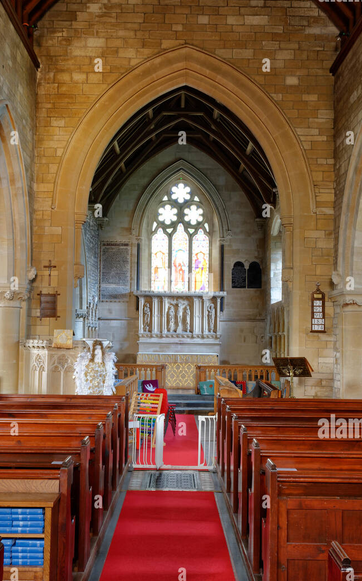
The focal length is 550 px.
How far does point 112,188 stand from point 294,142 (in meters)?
7.05

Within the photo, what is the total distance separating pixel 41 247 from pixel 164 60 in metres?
3.87

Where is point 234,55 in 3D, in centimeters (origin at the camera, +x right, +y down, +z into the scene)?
(92, -406, 976)

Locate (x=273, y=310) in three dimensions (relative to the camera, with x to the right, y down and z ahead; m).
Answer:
(2.32, 0.51, 13.86)

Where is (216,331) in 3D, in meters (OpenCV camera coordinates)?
(0.92, 1.06, 14.22)

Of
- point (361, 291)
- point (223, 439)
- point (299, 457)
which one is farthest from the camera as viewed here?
point (361, 291)

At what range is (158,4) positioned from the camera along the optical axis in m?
9.72

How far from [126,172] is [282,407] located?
11.1m

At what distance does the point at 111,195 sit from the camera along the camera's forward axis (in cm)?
1557

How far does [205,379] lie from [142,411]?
4.06 meters

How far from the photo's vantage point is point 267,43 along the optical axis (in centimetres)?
975

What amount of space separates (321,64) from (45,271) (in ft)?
19.5

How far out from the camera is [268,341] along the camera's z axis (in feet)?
48.9

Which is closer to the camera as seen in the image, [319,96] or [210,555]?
[210,555]

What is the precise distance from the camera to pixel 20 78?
8.72 metres

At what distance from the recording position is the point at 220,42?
9.76 m

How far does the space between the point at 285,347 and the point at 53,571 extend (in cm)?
875

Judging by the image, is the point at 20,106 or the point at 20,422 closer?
the point at 20,422

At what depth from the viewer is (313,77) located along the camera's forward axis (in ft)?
32.0

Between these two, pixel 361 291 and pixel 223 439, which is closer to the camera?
pixel 223 439

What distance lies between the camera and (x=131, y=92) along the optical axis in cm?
976

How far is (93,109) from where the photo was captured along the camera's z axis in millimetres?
9684

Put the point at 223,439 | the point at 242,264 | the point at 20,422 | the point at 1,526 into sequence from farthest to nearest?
the point at 242,264
the point at 223,439
the point at 20,422
the point at 1,526
